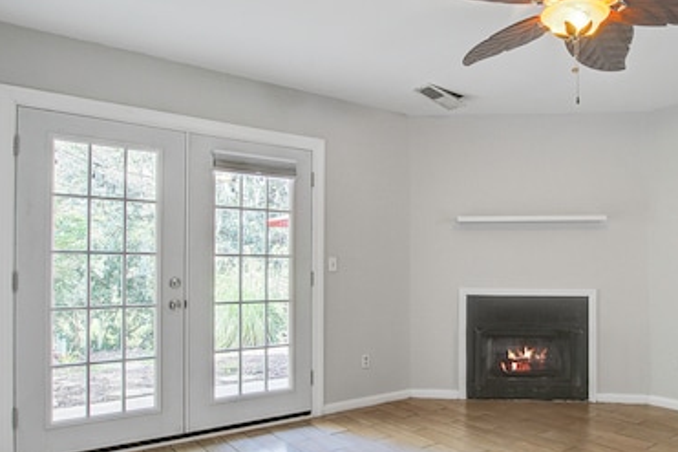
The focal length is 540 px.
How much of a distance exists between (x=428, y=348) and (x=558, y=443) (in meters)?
1.61

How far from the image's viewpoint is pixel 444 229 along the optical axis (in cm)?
474

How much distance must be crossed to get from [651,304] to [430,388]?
207cm

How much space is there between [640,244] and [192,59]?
376cm

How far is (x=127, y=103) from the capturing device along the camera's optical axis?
12.2 ft

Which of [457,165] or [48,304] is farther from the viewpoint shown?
[457,165]

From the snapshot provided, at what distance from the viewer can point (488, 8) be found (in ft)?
9.16

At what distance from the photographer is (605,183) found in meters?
4.40

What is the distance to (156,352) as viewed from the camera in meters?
3.65

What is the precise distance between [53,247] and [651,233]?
172 inches

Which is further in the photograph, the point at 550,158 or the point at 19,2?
the point at 550,158

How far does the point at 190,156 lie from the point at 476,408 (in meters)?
2.87

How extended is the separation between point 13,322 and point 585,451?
343cm

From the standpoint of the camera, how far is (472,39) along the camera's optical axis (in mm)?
3180

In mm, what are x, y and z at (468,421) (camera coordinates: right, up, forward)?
(980, -1478, 3834)

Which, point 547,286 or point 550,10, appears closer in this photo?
point 550,10

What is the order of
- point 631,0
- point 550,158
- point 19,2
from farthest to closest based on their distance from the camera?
point 550,158 > point 19,2 > point 631,0

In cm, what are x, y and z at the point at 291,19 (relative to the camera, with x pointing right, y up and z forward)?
(-23, 112, 312)

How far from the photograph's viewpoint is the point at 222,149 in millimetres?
3976

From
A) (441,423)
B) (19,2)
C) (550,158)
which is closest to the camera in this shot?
(19,2)

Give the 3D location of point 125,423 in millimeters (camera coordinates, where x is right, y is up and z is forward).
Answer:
(-1298, -1241, 3536)

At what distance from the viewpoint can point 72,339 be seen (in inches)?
135

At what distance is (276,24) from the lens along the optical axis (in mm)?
3199
